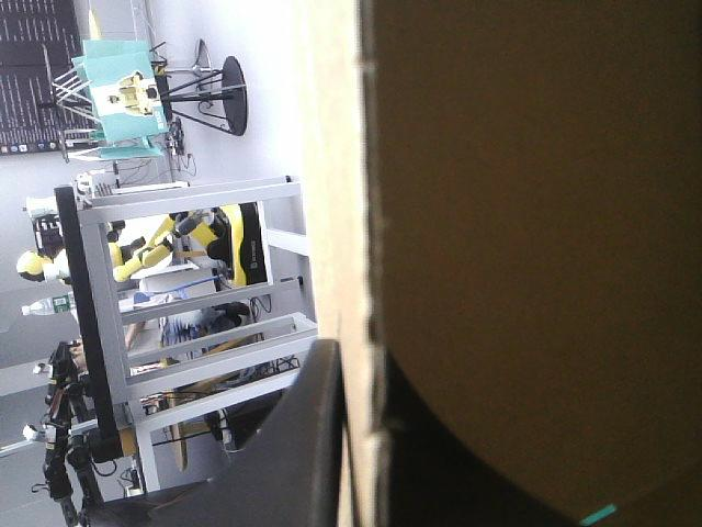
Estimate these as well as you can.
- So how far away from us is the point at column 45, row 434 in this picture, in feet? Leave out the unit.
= 5.3
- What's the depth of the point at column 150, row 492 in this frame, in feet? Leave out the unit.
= 5.7
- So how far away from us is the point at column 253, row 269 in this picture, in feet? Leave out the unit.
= 11.0
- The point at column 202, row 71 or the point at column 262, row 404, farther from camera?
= point at column 202, row 71
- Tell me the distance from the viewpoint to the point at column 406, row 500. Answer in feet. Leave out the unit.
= 0.2
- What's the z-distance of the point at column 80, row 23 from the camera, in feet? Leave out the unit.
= 15.5
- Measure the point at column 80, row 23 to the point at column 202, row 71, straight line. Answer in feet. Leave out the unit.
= 5.4
